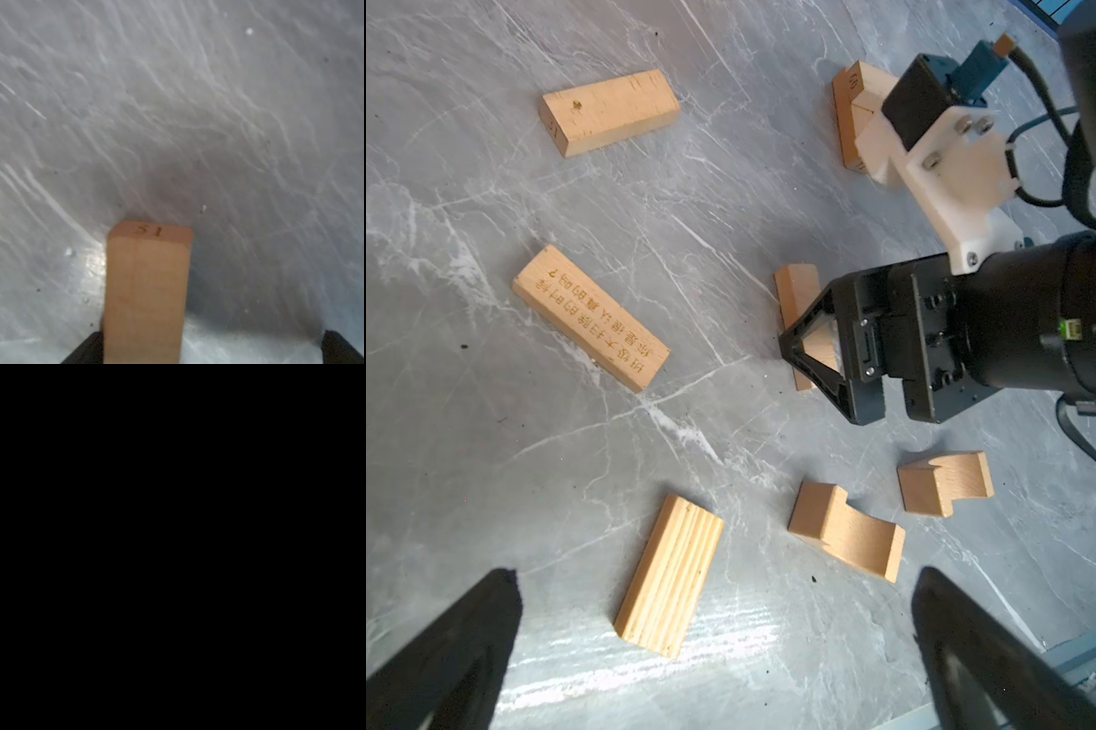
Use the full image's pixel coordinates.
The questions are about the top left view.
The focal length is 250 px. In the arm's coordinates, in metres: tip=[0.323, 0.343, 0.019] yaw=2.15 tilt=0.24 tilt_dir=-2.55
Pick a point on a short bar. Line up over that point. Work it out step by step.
Short bar: pixel (143, 325)
Where the gripper would land: (212, 337)
Offset right in the picture ≈ -0.022 m
Offset up in the picture ≈ 0.016 m
Picture right, in the arm's axes = (cos(yaw), sin(yaw)) = (cos(2.15), sin(2.15)) = (-0.547, 0.837)
Picture up, in the arm's axes = (-sin(yaw), cos(yaw)) = (-0.837, -0.547)
Move = offset right × picture right + offset up × picture up = -0.022 × (-0.547, 0.837) + 0.016 × (-0.837, -0.547) = (-0.001, -0.027) m
New position = tip + move = (0.323, 0.343) + (-0.001, -0.027) = (0.322, 0.316) m
Length of the move = √((-0.001)² + (-0.027)²) = 0.027 m
Already lined up (within 0.02 m)? 0.027 ≥ 0.02, so no
